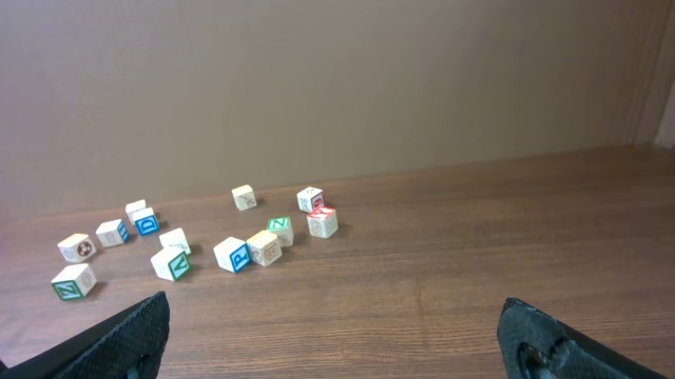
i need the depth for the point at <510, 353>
approximately 89 millimetres
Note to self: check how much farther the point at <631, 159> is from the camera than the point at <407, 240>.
approximately 115 millimetres
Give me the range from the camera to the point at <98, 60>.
approximately 554 millimetres
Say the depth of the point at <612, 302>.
approximately 307 millimetres
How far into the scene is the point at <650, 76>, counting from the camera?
approximately 553 millimetres
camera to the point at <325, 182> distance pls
approximately 634 millimetres
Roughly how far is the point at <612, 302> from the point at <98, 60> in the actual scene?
approximately 752 millimetres
